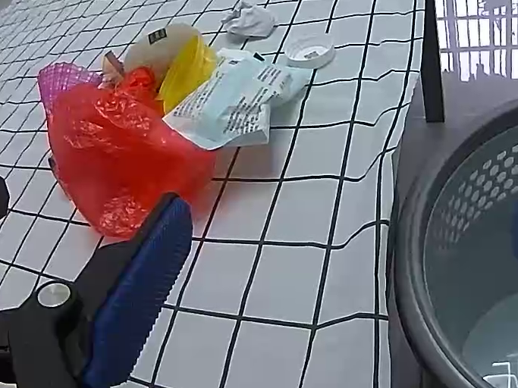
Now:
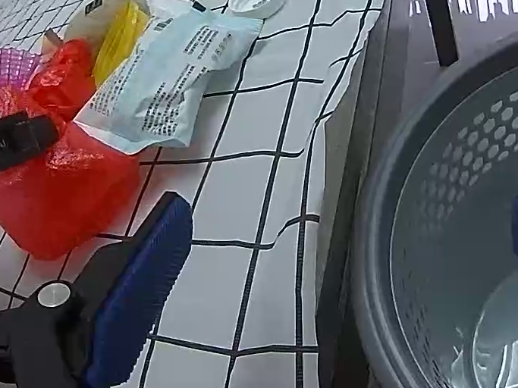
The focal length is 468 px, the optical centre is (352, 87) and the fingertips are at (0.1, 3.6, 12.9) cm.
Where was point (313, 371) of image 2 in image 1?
[385, 334]
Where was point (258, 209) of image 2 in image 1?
[328, 219]
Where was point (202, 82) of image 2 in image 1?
[271, 105]
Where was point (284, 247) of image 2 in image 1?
[360, 243]
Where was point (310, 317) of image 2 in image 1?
[383, 294]
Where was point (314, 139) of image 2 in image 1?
[381, 166]
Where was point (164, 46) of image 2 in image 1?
[241, 74]
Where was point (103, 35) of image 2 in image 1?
[168, 65]
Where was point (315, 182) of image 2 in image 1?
[386, 196]
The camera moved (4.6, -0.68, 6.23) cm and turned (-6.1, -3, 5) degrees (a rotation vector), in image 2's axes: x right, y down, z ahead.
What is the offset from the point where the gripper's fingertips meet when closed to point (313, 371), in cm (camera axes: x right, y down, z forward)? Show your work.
In image 1: (385, 334)
Lens distortion: too large to triangulate
Estimated depth ≈ 13.3 cm
Right of the camera ≈ -1.3 cm
Down from the camera ≈ 9.4 cm
Offset = (right, down, depth) - fingertips = (-1.3, 9.4, 13.3) - (0.1, 3.6, 12.9) = (-1.4, 5.8, 0.4) cm
Is that point where the fingertips would close? no
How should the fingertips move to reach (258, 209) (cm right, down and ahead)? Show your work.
In image 1: (328, 219)
Lens distortion: small
With the camera's turn undone = (328, 219) rotated by (6.1, 3, -5) degrees = (362, 167)
Shift in x = 362 - 258 = 104 px
Pixels from centre = 362 - 352 = 10 px
Depth = (focal length · move right - pixels from centre · move ahead) / shift = (468 · 4.6 - 10 · 6.23) / 104 = (2152.8 - 62.3) / 104 = 2090.5 / 104 = 20.1 cm
Right of the camera ≈ -4.2 cm
Down from the camera ≈ 5.5 cm
Offset = (right, down, depth) - fingertips = (-4.2, 5.5, 20.1) - (0.1, 3.6, 12.9) = (-4.3, 1.9, 7.2) cm
Is that point where the fingertips would close? no
